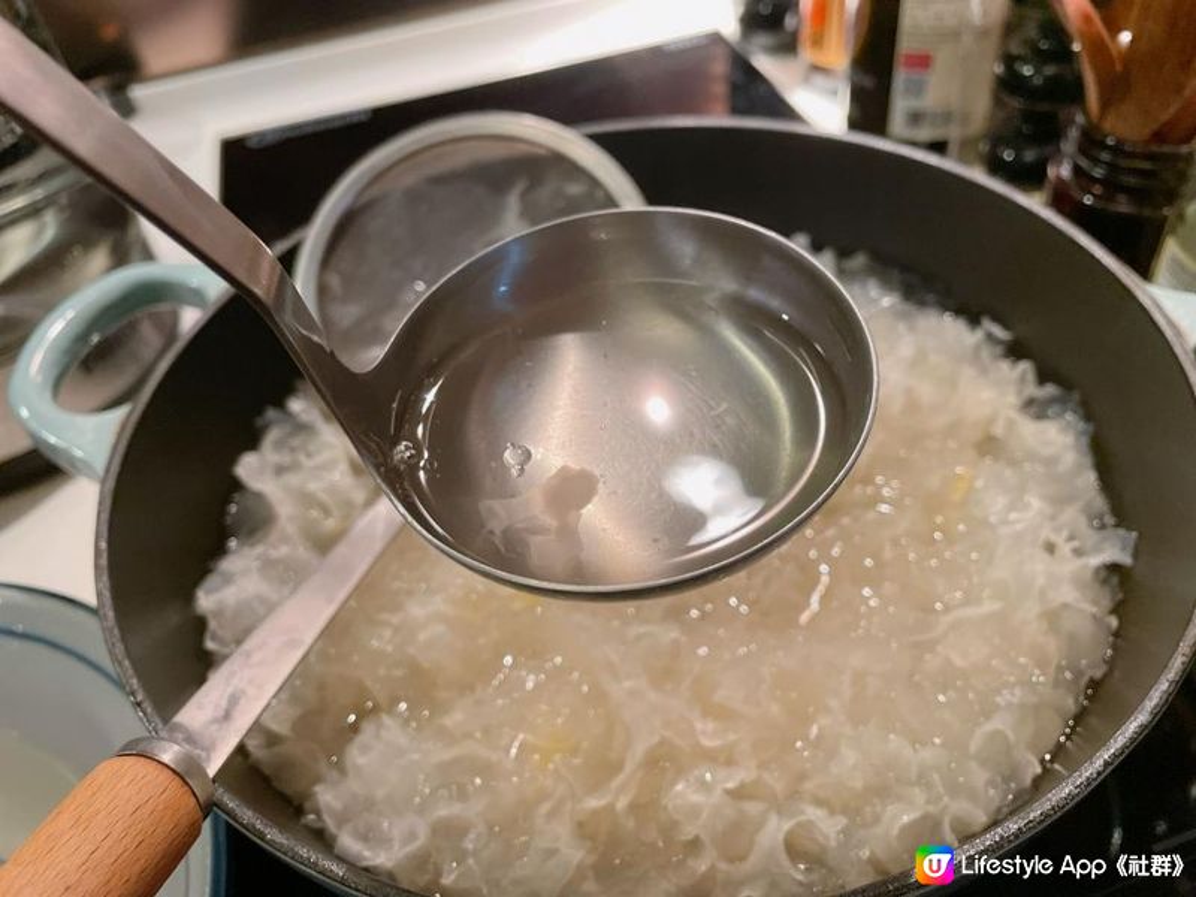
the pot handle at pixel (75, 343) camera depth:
18.8 in
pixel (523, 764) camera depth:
17.1 in
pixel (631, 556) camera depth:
16.4 in
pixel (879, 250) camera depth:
21.9 in
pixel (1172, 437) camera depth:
17.7 in
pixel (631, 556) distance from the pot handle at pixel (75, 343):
7.4 in
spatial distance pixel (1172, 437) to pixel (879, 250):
5.6 in
